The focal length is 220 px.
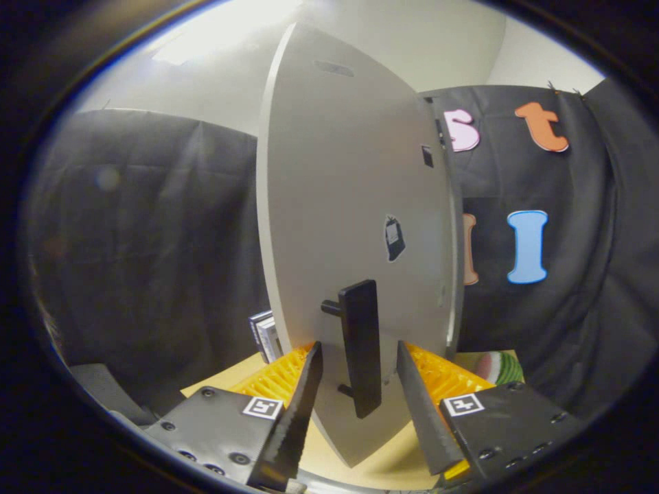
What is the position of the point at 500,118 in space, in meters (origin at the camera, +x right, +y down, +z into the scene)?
(0.579, -0.555, 0.500)

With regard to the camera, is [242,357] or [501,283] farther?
[242,357]

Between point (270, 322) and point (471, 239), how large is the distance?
2.634ft

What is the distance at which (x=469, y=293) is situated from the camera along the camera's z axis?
70.1cm

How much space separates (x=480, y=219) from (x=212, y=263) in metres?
1.106

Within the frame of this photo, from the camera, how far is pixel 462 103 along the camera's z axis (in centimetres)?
57.7

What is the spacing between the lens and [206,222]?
914mm

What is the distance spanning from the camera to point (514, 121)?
0.465m

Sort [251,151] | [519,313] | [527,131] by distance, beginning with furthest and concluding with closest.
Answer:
1. [251,151]
2. [519,313]
3. [527,131]

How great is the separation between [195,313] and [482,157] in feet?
4.409

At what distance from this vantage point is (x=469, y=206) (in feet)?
2.169

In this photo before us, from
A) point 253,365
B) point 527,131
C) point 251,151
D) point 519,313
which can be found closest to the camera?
point 527,131

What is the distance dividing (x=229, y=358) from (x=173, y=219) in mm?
770

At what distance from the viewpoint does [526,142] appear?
1.519 feet

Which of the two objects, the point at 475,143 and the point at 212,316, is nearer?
the point at 475,143

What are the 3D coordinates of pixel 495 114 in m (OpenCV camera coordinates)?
(0.566, -0.573, 0.508)

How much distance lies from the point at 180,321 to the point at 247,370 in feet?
1.225

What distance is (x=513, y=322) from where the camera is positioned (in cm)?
58.6

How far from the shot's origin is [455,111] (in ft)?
1.985

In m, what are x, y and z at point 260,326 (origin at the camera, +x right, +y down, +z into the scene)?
(-0.260, 0.325, 0.745)

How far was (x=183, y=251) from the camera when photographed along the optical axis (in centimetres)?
83.0

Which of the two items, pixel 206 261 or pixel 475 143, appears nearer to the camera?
pixel 475 143

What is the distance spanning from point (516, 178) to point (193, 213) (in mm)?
1273
